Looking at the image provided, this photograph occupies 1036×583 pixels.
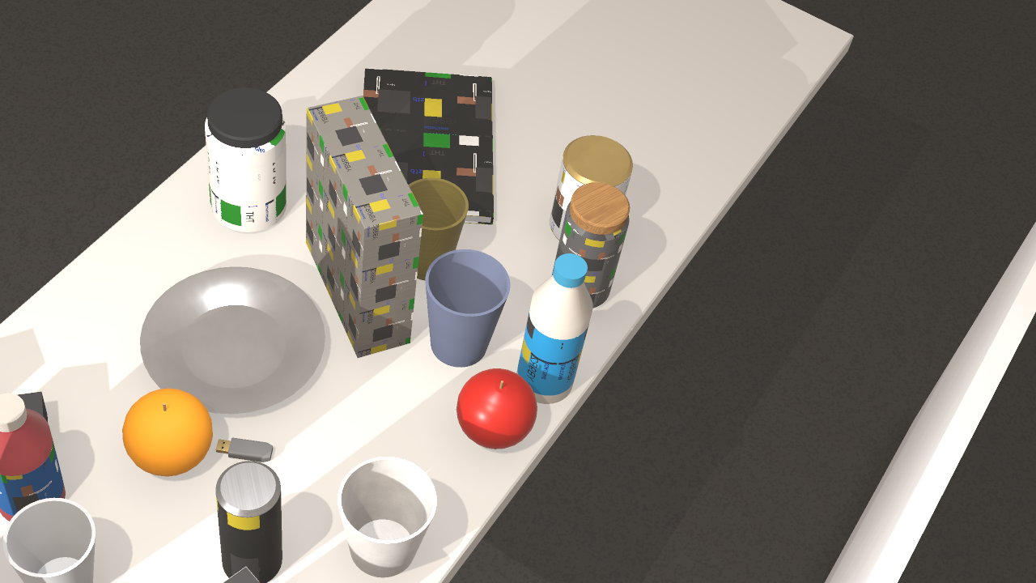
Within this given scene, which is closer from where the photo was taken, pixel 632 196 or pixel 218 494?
pixel 218 494

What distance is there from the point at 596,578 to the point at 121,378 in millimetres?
865

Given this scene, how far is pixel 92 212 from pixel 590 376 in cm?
116.9

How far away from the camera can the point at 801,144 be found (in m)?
2.612

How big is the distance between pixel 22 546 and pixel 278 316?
35.0cm

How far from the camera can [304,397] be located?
4.603 feet

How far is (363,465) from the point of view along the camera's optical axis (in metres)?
1.263

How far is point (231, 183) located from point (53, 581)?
453 mm

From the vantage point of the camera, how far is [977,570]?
2107 mm

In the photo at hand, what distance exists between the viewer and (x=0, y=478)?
4.010 feet

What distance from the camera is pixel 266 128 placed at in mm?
1421

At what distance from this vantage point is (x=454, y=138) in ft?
5.328

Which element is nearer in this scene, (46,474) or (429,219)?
(46,474)

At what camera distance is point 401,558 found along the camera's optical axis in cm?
126.1

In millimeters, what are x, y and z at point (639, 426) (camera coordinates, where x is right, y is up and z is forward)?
(184, -205, 2192)

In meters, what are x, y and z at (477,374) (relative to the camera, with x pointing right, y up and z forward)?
(-0.038, -0.079, 1.372)

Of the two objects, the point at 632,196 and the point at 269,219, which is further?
the point at 632,196

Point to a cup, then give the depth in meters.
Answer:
(52, 542), 1.249 meters
